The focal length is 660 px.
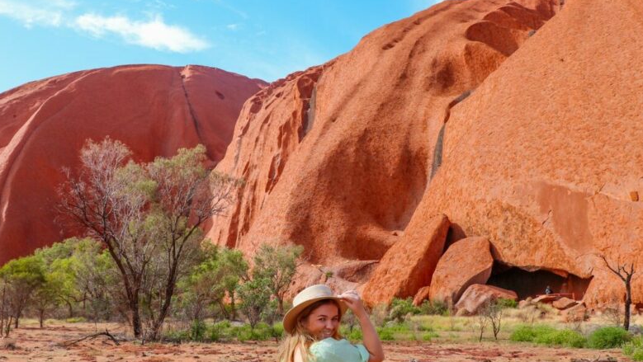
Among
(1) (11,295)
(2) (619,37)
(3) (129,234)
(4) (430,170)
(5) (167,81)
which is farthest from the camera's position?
(5) (167,81)

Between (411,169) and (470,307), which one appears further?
(411,169)

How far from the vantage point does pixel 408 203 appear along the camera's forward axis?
38.9 meters

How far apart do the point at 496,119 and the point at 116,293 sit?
1868 centimetres

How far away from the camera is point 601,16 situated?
32.4 metres

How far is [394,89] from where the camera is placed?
140 feet

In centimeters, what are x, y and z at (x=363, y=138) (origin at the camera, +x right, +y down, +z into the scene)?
(258, -257, 4019)

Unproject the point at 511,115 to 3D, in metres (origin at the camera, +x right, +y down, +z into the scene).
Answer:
(8.72, -3.03, 30.01)

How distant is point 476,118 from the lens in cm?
3456

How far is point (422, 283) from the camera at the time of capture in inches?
1100

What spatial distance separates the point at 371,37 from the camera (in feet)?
162

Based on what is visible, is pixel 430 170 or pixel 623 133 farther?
pixel 430 170

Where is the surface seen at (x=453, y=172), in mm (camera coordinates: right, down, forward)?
(6291, -394, 31215)

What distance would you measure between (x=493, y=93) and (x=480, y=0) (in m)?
22.8

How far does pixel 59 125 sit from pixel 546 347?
5508 cm

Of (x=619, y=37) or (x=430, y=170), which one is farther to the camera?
(x=430, y=170)

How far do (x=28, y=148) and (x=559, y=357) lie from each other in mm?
54394

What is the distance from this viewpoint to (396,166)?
39.3m

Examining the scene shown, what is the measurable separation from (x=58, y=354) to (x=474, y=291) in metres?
15.8

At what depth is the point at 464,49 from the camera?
43755mm

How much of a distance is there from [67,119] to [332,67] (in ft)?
89.4

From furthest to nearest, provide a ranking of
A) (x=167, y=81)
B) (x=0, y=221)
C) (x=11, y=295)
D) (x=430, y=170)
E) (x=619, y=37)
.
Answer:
(x=167, y=81) → (x=0, y=221) → (x=430, y=170) → (x=619, y=37) → (x=11, y=295)

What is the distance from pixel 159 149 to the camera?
2656 inches
